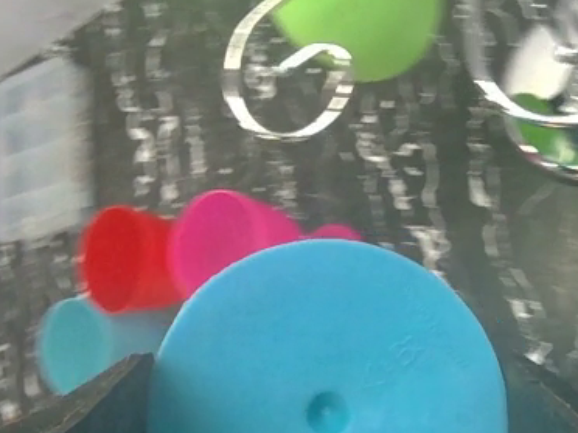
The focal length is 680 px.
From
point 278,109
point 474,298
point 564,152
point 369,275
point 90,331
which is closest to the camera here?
point 369,275

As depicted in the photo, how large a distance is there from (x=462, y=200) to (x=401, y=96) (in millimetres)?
112

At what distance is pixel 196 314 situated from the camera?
0.439ft

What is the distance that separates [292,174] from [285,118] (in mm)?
57

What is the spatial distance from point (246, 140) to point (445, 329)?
23.06 inches

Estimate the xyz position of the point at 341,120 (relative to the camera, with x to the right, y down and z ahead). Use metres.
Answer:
(0.050, -0.089, 0.638)

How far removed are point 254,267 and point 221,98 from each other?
2.003 ft

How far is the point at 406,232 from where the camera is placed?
58.4 centimetres

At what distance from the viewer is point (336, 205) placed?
24.75 inches

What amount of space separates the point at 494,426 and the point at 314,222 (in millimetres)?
518

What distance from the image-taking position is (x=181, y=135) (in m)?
0.752

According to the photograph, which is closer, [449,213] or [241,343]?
[241,343]

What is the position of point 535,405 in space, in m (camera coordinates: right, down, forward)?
(0.043, 0.033, 0.112)

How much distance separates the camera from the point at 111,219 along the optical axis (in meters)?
0.565

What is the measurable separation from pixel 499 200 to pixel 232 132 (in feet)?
0.964

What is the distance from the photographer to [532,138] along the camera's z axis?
51.7 centimetres

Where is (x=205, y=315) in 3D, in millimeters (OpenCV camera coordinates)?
(-16, 20, 133)

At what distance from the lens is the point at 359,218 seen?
612 mm

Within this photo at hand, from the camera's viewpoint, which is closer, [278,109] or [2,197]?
[278,109]

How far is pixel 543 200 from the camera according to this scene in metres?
0.520

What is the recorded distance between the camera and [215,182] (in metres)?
0.717

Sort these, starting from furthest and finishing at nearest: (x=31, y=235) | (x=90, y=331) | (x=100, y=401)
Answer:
(x=31, y=235), (x=90, y=331), (x=100, y=401)

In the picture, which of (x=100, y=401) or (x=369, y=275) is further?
(x=369, y=275)
